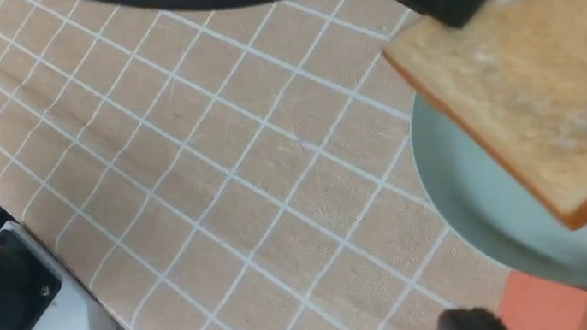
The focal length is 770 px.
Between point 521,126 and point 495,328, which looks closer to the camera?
point 495,328

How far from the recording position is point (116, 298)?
19.60 inches

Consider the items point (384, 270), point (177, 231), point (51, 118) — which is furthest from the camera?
point (51, 118)

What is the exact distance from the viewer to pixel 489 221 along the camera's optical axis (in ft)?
1.298

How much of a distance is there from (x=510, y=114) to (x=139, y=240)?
267mm

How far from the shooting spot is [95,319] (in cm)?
51.6

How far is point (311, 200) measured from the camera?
45.5 centimetres

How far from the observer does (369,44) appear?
1.566ft

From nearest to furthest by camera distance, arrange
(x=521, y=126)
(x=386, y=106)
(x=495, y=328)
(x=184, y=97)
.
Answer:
1. (x=495, y=328)
2. (x=521, y=126)
3. (x=386, y=106)
4. (x=184, y=97)

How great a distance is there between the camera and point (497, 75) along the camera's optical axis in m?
0.348

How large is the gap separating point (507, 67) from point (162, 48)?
11.61 inches

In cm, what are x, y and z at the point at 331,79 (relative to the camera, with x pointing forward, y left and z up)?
(48.1, -2.3, 5.2)

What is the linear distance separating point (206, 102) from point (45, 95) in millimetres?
166

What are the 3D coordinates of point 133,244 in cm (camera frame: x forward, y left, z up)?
(50.9, 10.6, -5.3)

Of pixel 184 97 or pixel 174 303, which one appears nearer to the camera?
pixel 174 303

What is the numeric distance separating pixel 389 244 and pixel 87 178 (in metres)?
0.244

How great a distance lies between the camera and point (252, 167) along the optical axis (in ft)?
1.590

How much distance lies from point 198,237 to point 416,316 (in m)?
0.154

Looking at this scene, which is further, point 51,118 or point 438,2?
point 51,118

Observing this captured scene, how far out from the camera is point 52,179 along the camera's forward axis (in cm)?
57.2

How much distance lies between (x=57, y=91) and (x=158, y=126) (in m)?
0.121

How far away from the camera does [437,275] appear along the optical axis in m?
0.400

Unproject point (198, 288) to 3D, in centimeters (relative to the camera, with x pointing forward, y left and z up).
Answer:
(46.9, 5.8, -7.6)
